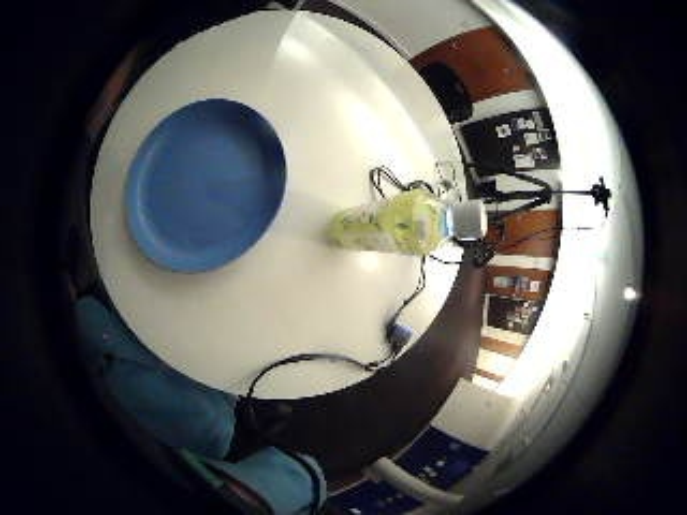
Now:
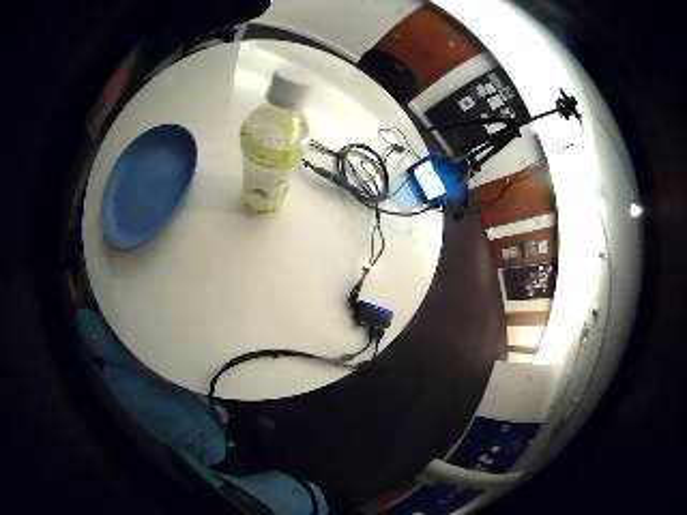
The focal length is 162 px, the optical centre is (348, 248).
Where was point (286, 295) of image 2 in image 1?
[349, 319]
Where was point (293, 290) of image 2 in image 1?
[354, 316]
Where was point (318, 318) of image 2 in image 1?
[365, 336]
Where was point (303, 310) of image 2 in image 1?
[358, 330]
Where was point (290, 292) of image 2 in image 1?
[352, 317]
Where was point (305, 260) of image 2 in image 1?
[367, 291]
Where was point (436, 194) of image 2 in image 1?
[465, 238]
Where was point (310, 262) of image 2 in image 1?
[370, 293]
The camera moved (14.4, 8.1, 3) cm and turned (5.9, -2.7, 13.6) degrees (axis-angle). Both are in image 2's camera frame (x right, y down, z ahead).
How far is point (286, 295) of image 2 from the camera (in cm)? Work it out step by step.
Same point in image 1: (349, 319)
Lens distortion: small
With the camera's turn undone = (349, 319) rotated by (-5.9, 2.7, -13.6) degrees = (377, 337)
Disparity in x = 377 - 286 = 91 px
Pixels from centre = 377 - 348 = 29 px
Depth = (focal length · move right - pixels from centre · move ahead) / disparity = (162 · 14.4 - 29 · 3) / 91 = (2332.8 - 87) / 91 = 2245.8 / 91 = 24.7 cm
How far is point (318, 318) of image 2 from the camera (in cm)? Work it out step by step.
Same point in image 1: (365, 336)
Lens distortion: too large to triangulate
Depth ≈ 25.4 cm
